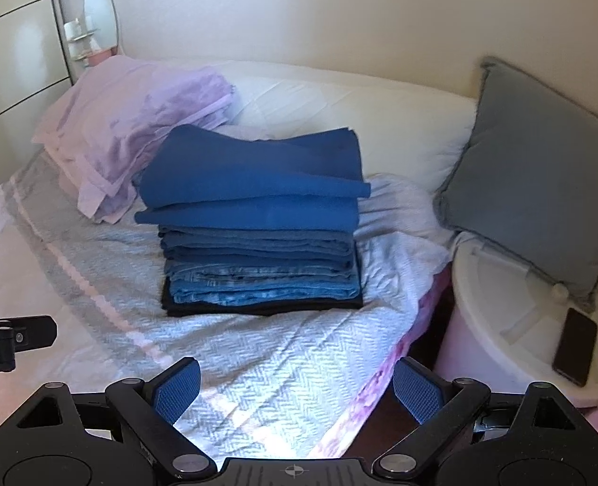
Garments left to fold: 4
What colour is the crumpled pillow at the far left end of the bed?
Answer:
The crumpled pillow is a pale lilac.
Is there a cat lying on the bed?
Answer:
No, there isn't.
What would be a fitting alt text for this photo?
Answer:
A neat stack of folded clothes sits on a bed, with a gripper's parts visible along the bottom edge.
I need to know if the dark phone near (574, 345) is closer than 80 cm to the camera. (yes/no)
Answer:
yes
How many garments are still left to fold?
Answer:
4 garments
